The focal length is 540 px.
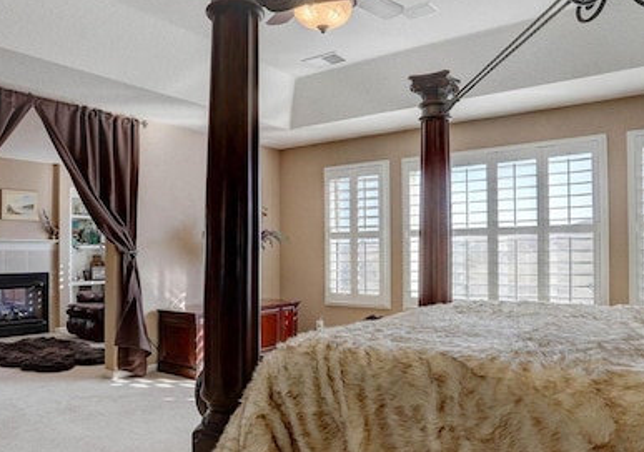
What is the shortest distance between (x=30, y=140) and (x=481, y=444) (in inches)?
253

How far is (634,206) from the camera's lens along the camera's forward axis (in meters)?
4.72

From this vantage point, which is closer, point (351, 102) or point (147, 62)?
point (147, 62)

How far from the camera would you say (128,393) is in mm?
4395

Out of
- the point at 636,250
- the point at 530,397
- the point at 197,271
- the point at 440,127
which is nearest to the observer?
the point at 530,397

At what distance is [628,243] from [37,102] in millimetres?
5156

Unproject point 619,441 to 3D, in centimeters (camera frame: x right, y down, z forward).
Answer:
(74, 54, 133)

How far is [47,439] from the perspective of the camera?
3.24 meters

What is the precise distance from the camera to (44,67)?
3.84 meters

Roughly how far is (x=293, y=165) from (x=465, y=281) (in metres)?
2.62

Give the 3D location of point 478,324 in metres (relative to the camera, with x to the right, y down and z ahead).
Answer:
(0.68, 0.44, 2.36)

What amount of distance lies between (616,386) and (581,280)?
3812 mm

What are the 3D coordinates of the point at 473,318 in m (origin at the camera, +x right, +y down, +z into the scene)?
(0.73, 0.45, 2.60)

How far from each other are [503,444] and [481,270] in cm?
411

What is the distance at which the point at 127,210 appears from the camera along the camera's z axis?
16.6 feet

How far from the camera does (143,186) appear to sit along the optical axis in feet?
17.6

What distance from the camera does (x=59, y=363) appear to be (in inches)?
215

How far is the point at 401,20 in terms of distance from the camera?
4178mm

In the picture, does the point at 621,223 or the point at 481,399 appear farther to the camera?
the point at 621,223

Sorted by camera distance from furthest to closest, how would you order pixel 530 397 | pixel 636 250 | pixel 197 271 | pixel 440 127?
pixel 197 271
pixel 636 250
pixel 440 127
pixel 530 397

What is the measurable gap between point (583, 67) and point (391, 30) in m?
1.47

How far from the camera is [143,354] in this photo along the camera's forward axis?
503 centimetres

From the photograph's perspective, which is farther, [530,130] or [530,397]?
[530,130]
